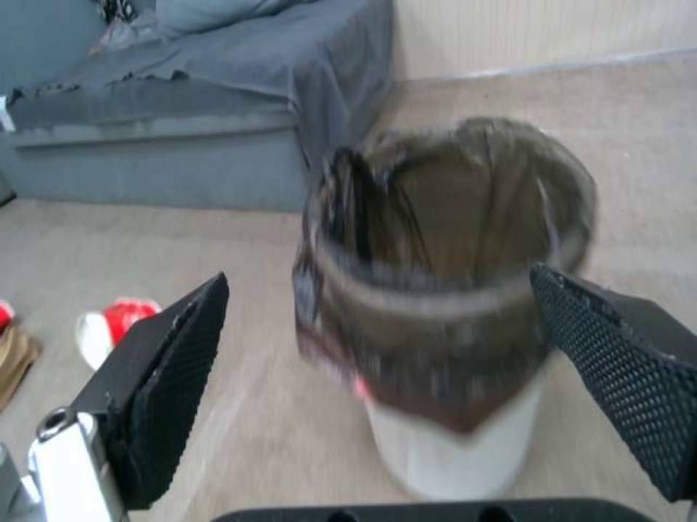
(1) Please compare the point at x=489, y=88 and the point at x=256, y=118 and say which is nearer to the camera.
Solution: The point at x=256, y=118 is in front.
(2) Estimate how far from the lens the trash bin near x=443, y=305 is. No need to be exact.
Solution: The camera is 25 cm from the trash bin near x=443, y=305.
(3) The point at x=298, y=191 and the point at x=136, y=33: which one is nearer to the camera?
Solution: Should be the point at x=298, y=191.
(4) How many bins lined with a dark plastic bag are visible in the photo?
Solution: There is one bin lined with a dark plastic bag.
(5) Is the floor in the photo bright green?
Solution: No, the floor is beige.
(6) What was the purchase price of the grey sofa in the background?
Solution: The purchase price of the sofa cannot be determined from the photo.
